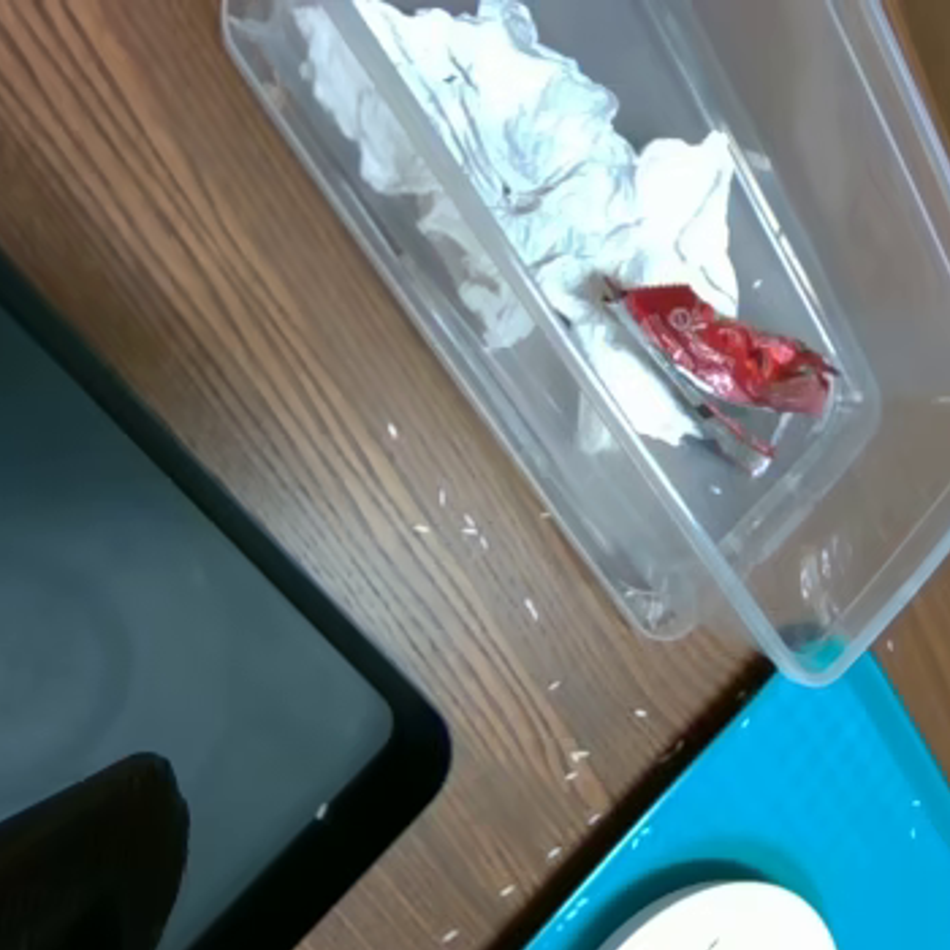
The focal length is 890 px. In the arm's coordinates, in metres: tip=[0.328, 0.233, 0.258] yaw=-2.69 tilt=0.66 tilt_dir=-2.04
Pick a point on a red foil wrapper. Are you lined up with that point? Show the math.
Red foil wrapper: at (753, 367)
Where the gripper would land, going straight down: (222, 535)
Offset right in the image ~ 0.219 m
Offset up in the image ~ 0.067 m
Image right, in the arm's axes = (cos(yaw), sin(yaw)) = (cos(-2.69), sin(-2.69)) = (-0.900, -0.436)
Image up, in the arm's axes = (-sin(yaw), cos(yaw)) = (0.436, -0.900)
Move = offset right * image right + offset up * image up = 0.219 * (-0.900, -0.436) + 0.067 * (0.436, -0.900) = (-0.168, -0.156) m
Goal = tip + move = (0.328, 0.233) + (-0.168, -0.156) = (0.160, 0.077) m
Length of the move = sqrt((-0.168)**2 + (-0.156)**2) = 0.229 m
Lined up (within 0.02 m)? 0.229 >= 0.02, so no
